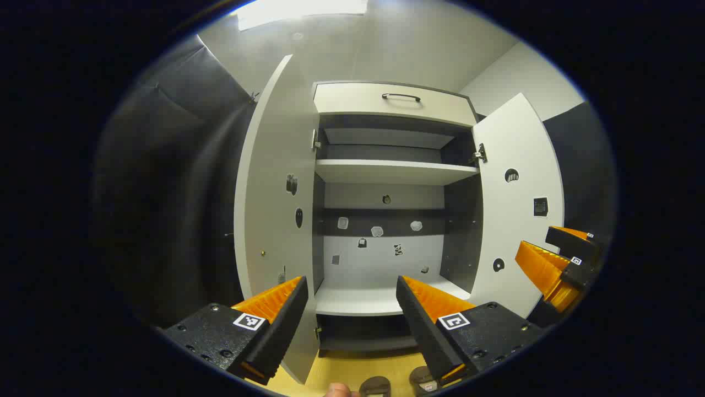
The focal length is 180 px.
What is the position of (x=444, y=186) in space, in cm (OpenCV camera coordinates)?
(36.4, -6.8, 62.6)

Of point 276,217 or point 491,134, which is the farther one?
point 491,134

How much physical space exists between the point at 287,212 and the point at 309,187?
0.144 meters

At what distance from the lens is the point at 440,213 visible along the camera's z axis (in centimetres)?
63.9

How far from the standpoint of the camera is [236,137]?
721 mm

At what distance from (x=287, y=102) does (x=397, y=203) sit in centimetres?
53.6

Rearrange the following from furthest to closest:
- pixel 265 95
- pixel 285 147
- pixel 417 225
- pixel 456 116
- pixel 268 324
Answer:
pixel 417 225
pixel 456 116
pixel 285 147
pixel 265 95
pixel 268 324

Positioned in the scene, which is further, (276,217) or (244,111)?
(244,111)

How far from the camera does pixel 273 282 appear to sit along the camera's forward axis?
0.202 metres

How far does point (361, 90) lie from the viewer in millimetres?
390

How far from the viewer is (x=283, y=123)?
229 mm

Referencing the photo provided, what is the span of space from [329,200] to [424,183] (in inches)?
14.41

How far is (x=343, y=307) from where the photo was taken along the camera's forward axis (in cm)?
41.3

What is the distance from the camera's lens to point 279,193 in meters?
0.242

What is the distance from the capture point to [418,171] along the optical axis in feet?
1.518

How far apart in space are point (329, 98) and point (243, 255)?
1.447 feet

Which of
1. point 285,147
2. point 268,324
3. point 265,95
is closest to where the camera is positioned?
point 268,324

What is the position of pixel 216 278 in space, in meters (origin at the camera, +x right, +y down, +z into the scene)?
(-0.587, 0.375, 0.520)

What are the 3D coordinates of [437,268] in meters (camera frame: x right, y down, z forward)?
(0.357, 0.322, 0.630)

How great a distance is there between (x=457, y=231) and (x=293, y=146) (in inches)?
22.52

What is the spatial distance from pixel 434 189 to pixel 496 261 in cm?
41.0

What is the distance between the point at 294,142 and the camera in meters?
0.287

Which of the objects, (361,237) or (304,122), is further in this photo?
(361,237)
